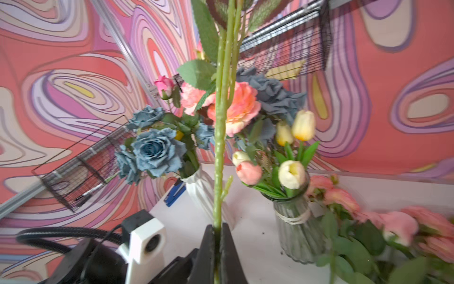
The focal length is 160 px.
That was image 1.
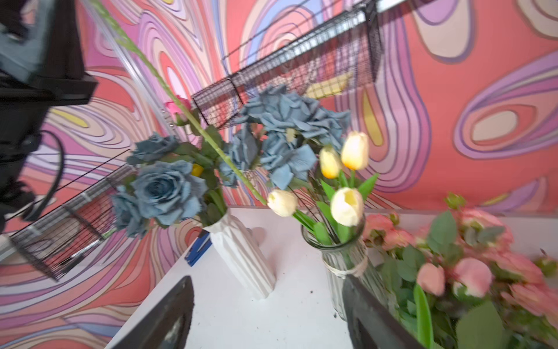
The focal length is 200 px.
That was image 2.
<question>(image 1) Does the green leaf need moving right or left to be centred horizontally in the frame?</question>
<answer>left</answer>
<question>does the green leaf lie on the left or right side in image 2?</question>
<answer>right</answer>
